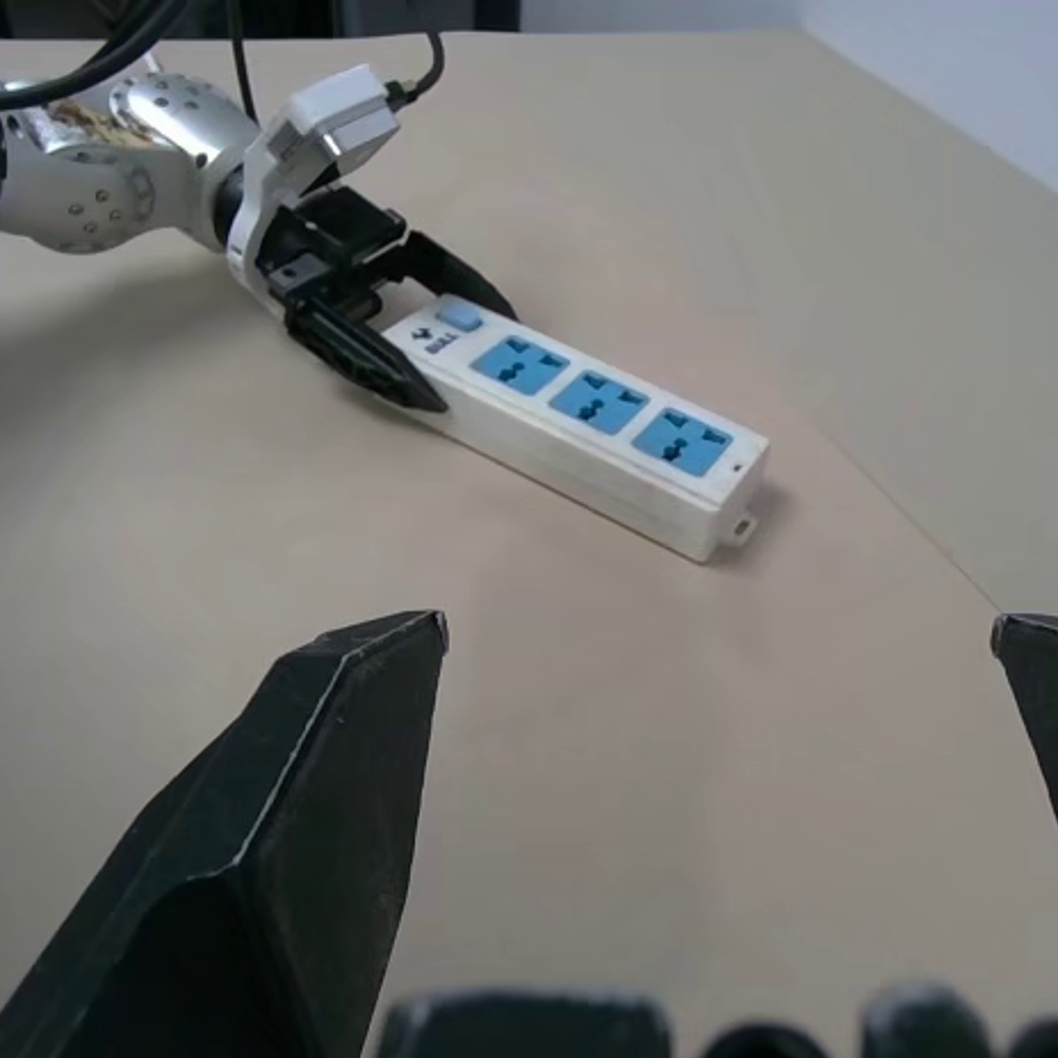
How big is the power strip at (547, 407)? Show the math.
True size ≈ 17.2 cm
Edges: (389, 328), (746, 507)
Size in pixels = sqrt((746 - 389)^2 + (507 - 328)^2) = 399 px
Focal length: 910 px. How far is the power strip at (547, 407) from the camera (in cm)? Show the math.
Depth = focal length * true size / size in pixels = 910 * 17.2 / 399 = 39.2 cm
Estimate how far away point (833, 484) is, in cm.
43.5
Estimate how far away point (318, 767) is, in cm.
6.7
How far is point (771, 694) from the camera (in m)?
0.34
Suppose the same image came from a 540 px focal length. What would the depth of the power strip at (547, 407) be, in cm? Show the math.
Depth = focal length * true size / size in pixels = 540 * 17.2 / 399 = 23.3 cm
